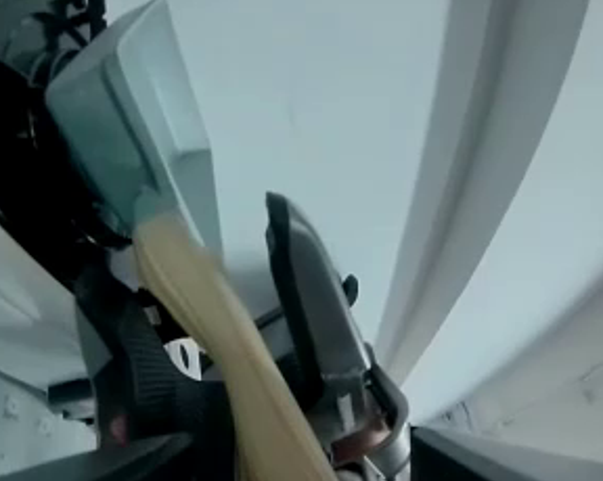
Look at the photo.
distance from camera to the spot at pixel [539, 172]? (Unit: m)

0.559 metres

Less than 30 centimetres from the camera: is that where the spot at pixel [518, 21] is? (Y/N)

N

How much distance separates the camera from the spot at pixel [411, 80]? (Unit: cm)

53.3 centimetres

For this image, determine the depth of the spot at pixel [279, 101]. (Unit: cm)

50.2 centimetres

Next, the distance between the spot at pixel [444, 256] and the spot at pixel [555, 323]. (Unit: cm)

164.4 centimetres

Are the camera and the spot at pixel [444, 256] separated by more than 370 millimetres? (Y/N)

Y

